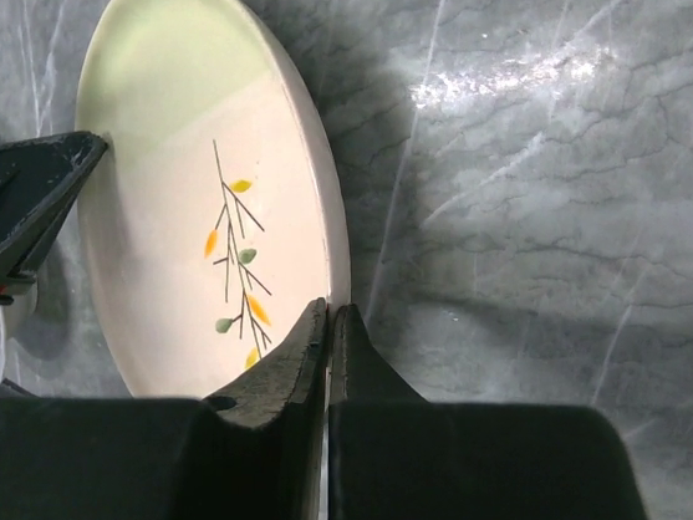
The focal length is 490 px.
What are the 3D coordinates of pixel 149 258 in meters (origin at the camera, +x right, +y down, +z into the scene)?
(-0.104, -0.001, 0.259)

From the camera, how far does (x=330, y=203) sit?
14.3 centimetres

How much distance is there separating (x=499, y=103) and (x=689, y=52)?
0.04m

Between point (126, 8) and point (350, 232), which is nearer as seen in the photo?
point (350, 232)

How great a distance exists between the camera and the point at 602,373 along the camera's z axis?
5.23 inches

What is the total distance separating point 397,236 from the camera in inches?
6.50

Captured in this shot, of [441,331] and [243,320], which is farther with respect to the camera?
[243,320]

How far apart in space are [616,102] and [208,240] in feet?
0.54

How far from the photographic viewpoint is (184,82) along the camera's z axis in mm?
205

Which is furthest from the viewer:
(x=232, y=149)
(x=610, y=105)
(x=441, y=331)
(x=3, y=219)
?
(x=3, y=219)

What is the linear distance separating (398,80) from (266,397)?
11.1 cm

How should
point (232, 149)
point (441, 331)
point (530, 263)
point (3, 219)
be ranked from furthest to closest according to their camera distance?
1. point (3, 219)
2. point (232, 149)
3. point (441, 331)
4. point (530, 263)

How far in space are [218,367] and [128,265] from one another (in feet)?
0.29

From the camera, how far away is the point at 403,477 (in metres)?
0.03

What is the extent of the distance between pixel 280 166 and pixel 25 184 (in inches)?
5.62

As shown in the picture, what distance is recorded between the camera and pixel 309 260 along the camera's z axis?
0.553 ft

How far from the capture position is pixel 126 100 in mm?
237

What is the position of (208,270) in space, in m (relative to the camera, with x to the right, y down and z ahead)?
(-0.063, 0.005, 0.223)

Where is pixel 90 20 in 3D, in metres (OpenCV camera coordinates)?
(-0.136, -0.127, 0.256)

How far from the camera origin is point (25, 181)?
0.23 meters

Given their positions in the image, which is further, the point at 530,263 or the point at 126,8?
the point at 126,8

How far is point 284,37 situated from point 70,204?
0.15m

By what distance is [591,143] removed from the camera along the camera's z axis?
0.12 meters
